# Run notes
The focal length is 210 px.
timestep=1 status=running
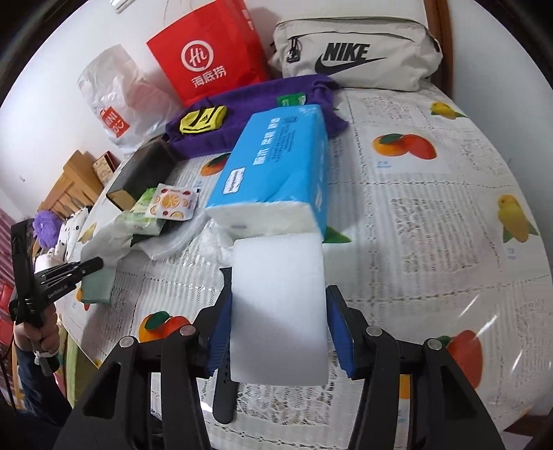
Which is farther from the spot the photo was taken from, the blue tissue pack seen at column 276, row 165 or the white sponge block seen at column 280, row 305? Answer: The blue tissue pack.
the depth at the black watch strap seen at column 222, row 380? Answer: 13.4 centimetres.
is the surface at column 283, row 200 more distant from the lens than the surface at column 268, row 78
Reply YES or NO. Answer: NO.
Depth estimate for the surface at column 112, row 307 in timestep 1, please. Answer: 21.1 centimetres.
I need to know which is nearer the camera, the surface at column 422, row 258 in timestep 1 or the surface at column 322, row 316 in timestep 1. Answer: The surface at column 322, row 316 in timestep 1.
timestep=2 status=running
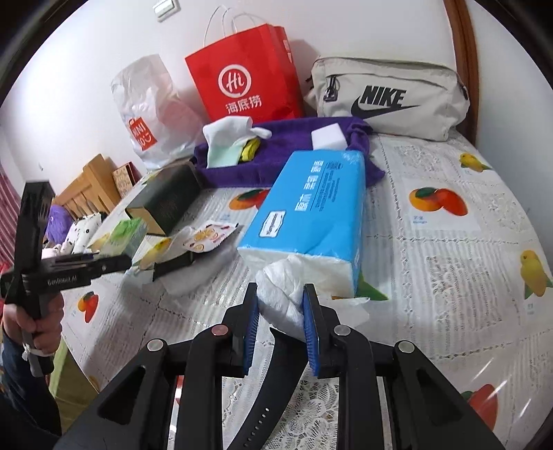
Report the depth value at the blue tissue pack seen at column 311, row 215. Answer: 15.9 centimetres.
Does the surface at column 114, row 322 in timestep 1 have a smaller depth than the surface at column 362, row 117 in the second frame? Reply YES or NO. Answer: YES.
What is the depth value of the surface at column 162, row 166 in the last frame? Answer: 53.9 centimetres.
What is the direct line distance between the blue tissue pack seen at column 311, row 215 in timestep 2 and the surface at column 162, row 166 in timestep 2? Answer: 56.9 centimetres.
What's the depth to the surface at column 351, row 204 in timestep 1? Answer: 19.2 centimetres.
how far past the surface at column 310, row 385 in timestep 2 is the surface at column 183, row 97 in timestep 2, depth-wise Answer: 40.3 centimetres.
